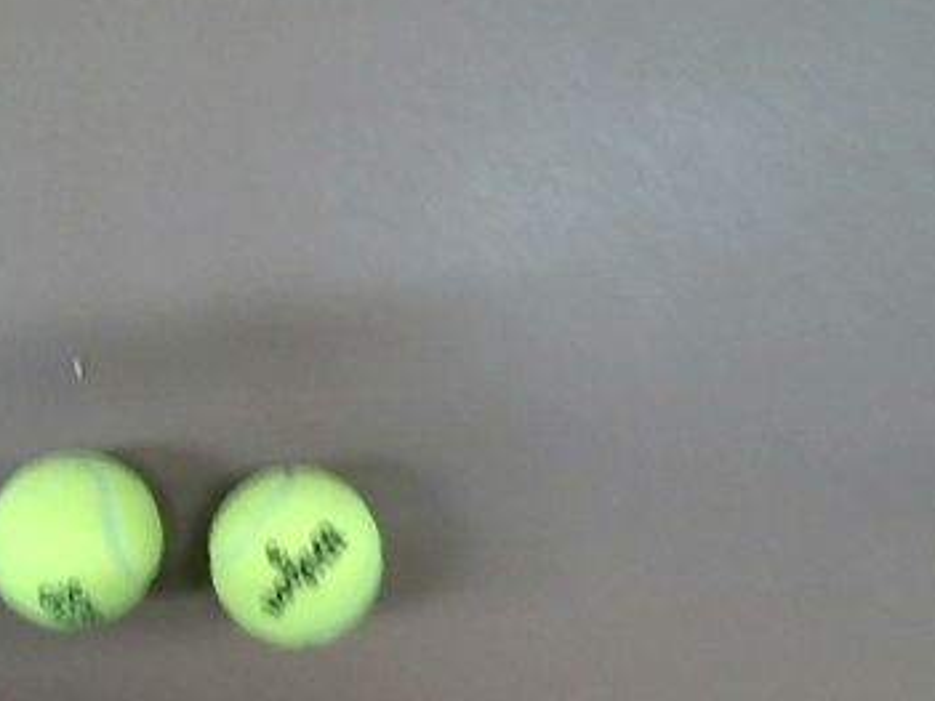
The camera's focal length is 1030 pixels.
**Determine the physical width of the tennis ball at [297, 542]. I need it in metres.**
0.064 m.

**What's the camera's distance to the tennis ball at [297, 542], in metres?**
0.380 m.

